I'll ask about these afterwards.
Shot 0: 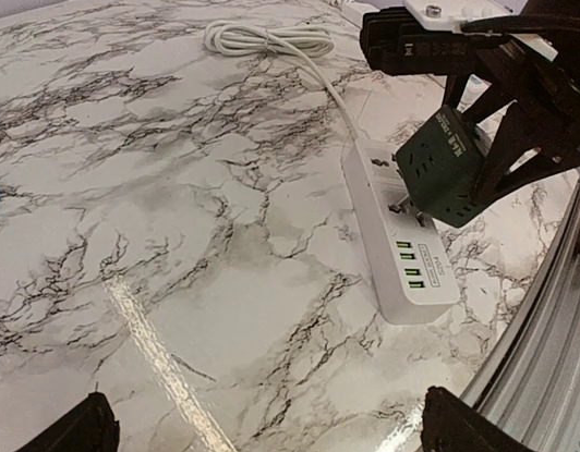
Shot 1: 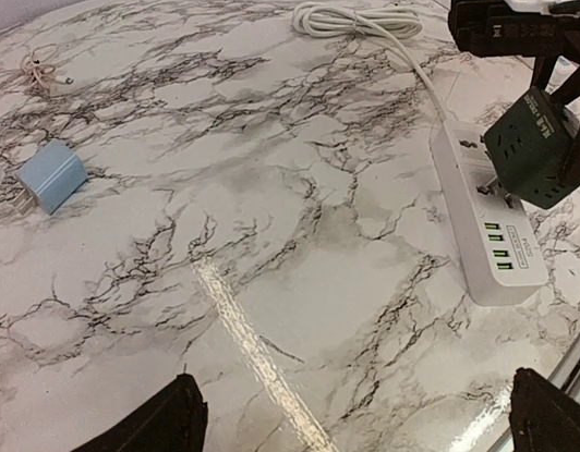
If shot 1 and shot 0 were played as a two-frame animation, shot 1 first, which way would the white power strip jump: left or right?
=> left
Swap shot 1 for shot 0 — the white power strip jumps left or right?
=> left
